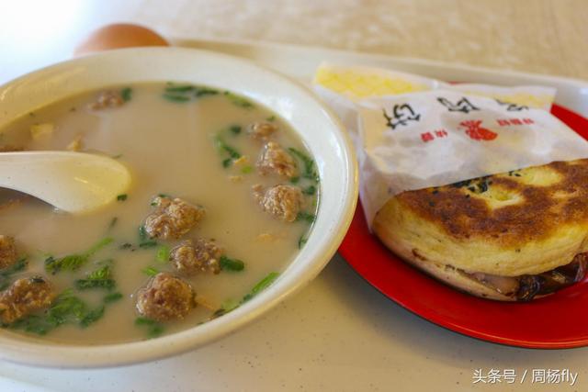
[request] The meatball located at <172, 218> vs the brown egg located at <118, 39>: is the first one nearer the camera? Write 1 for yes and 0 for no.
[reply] 1
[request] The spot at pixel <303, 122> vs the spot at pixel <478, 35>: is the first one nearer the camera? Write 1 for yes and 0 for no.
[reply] 1
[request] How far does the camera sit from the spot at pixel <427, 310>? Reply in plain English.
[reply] The z-distance from the camera to the spot at pixel <427, 310> is 30.9 cm.
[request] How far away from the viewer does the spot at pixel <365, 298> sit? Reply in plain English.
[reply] The distance from the camera to the spot at pixel <365, 298> is 33.1 cm.
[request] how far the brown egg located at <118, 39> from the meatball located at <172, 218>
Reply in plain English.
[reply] The 3D distance between the brown egg located at <118, 39> and the meatball located at <172, 218> comes to 19.4 cm.
